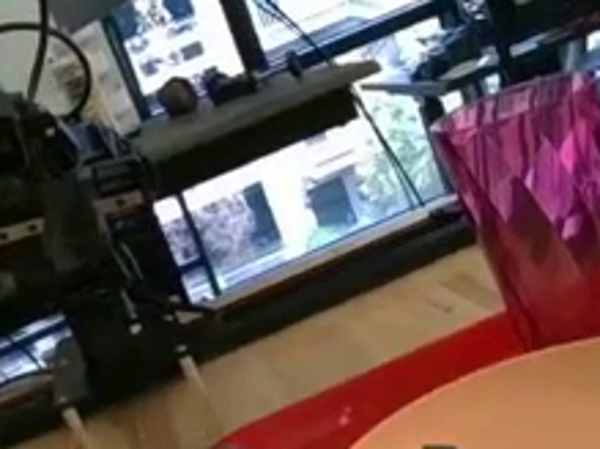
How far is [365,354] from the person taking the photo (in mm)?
659

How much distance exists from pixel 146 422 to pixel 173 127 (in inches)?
28.57

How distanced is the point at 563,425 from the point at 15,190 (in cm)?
38.3

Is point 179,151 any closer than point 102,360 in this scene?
No

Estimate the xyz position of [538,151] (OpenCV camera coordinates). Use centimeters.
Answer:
(12.6, -3.7, 49.1)

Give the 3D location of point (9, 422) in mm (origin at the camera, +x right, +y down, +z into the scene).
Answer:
(-254, 173, 749)

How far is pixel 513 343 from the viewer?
1.802ft

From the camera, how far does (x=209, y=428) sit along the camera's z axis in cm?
63.2

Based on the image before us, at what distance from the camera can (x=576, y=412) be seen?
443 millimetres

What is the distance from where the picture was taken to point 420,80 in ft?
8.76

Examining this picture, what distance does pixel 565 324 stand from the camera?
1.642 ft

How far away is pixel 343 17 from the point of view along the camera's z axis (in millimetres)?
3652

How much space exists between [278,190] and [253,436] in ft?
9.34

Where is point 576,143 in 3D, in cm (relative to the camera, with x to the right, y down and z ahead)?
(14.7, -4.2, 49.3)

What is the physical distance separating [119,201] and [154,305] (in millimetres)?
179

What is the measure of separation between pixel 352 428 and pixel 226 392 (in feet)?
0.54

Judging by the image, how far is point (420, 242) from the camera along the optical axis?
820 millimetres

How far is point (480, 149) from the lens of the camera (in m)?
0.49

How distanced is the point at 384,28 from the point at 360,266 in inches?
116.84
